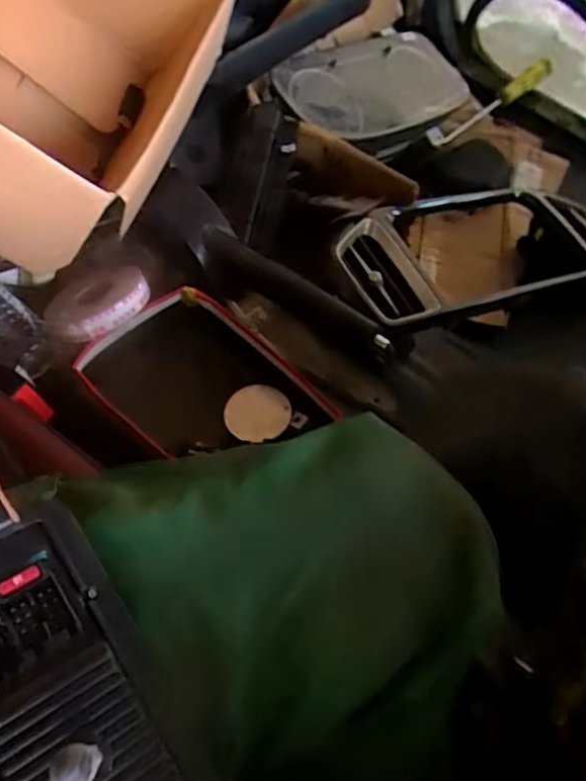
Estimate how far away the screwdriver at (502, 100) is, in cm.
94.6
